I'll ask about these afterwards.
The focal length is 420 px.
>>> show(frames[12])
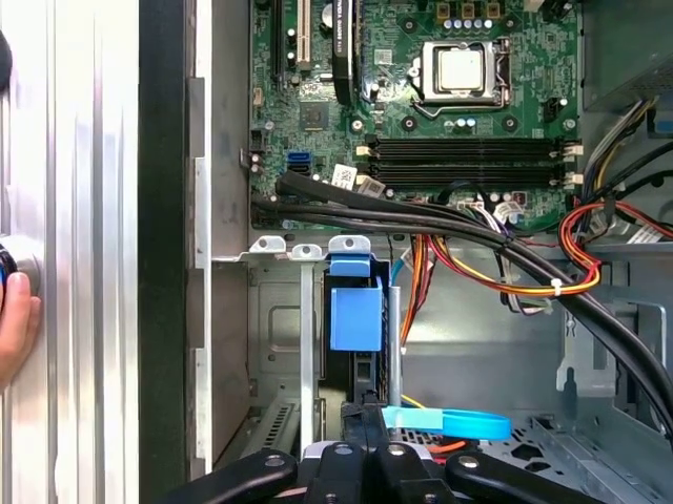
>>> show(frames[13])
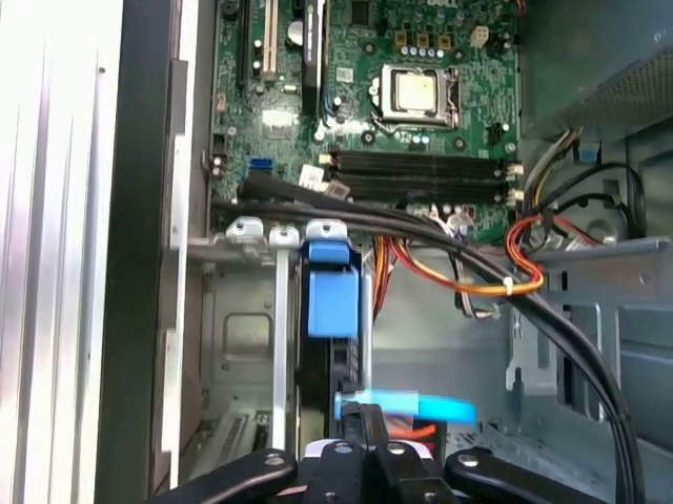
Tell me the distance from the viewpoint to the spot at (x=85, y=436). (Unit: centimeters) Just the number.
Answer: 30.4
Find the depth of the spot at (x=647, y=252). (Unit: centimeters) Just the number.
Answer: 21.3
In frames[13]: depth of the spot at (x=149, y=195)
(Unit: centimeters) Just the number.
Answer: 15.3
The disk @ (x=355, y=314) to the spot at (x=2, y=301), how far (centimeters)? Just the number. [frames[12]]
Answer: 29.4
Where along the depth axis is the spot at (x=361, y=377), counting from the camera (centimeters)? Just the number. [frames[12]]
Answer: 17.8
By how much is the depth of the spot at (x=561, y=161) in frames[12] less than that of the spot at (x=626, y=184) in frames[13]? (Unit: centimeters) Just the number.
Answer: 6.0
